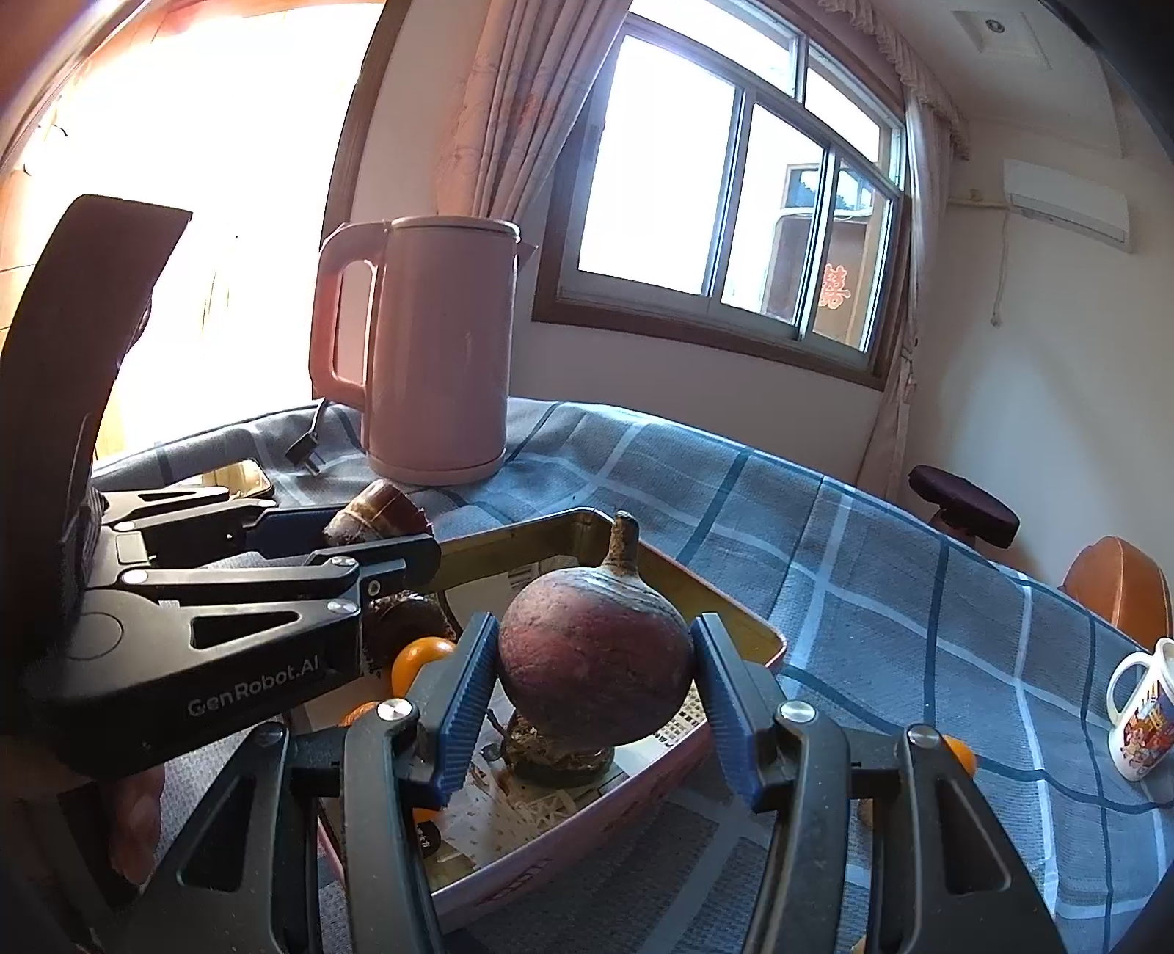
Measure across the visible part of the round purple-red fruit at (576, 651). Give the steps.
Physical span: about 4.4 cm
Endpoints: (506, 687), (671, 604)
Span in pixels = sqrt((671 - 506)^2 + (687 - 604)^2) = 185 px
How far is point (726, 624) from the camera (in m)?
0.21
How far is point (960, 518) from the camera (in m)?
1.41
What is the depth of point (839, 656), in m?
0.24
